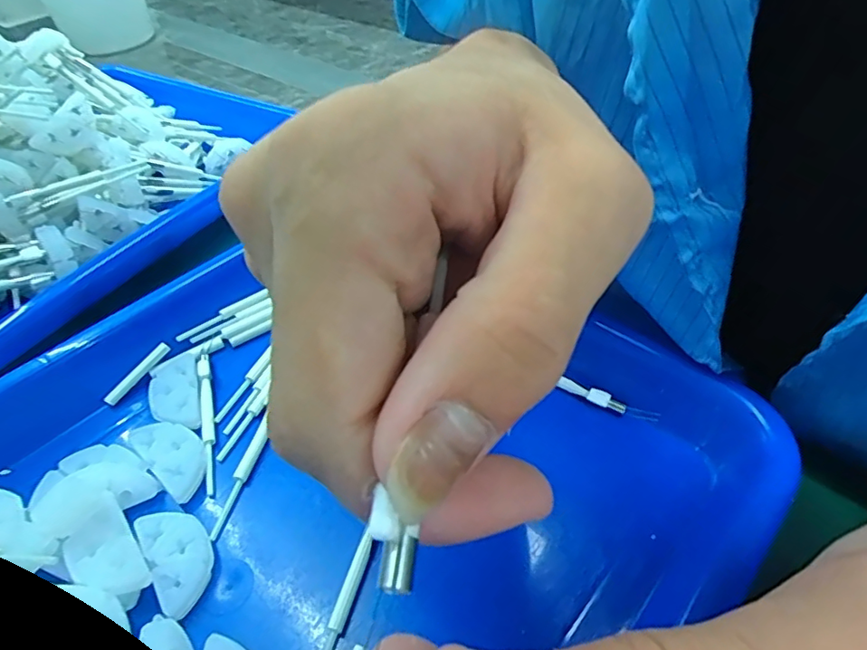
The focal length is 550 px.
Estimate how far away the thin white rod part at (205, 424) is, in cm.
22.8
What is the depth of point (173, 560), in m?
0.183
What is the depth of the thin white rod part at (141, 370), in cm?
24.2
